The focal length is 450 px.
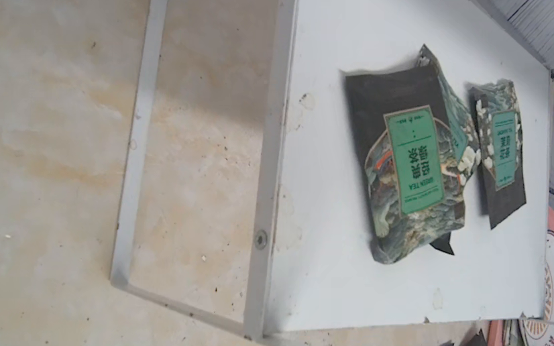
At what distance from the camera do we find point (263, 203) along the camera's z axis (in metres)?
0.19

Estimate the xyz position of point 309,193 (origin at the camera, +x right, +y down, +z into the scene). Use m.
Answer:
(0.015, 0.009, 0.194)

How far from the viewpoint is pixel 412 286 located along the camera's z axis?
0.24m

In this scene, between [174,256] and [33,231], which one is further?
[174,256]

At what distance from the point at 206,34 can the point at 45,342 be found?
22.5 centimetres

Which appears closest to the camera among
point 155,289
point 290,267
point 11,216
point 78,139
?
point 290,267

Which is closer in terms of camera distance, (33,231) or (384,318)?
(384,318)

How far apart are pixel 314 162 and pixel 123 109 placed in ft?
0.55

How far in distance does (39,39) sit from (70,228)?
11.0cm

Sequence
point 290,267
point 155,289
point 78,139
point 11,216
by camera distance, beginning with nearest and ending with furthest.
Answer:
1. point 290,267
2. point 11,216
3. point 78,139
4. point 155,289

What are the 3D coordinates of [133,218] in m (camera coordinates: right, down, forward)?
(-0.096, 0.029, 0.311)

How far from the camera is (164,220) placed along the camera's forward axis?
1.067 feet

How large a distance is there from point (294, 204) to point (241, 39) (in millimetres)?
219

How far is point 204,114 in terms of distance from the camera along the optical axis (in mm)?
348

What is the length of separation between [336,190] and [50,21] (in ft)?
0.68

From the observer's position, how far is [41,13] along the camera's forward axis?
279 millimetres

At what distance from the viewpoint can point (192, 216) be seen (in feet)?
1.11

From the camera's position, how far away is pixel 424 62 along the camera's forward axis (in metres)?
0.25

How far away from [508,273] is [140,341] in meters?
0.26

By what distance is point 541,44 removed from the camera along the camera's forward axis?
799mm

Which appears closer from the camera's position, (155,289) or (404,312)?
(404,312)

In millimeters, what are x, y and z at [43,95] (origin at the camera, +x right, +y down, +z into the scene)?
(-141, -44, 278)

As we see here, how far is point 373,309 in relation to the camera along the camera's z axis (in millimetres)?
220
